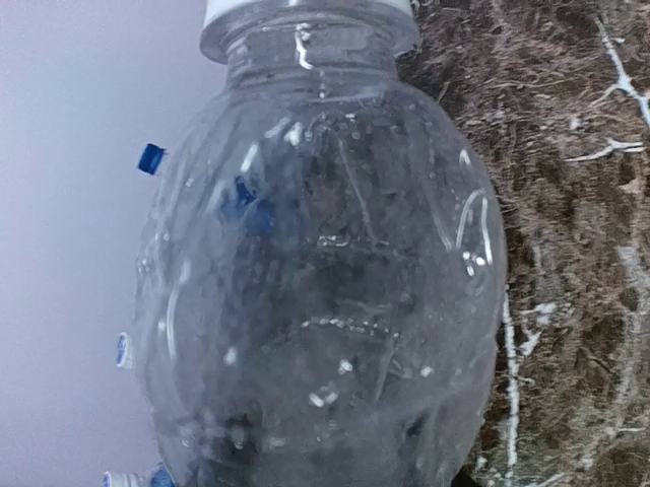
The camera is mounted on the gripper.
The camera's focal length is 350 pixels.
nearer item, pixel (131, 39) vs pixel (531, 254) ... pixel (531, 254)
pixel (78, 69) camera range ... 45.6 centimeters
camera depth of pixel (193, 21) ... 59.0 centimeters
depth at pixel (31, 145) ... 41.6 centimeters
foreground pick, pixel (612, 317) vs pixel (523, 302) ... pixel (612, 317)
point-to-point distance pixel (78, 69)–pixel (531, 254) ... 69.8 centimeters
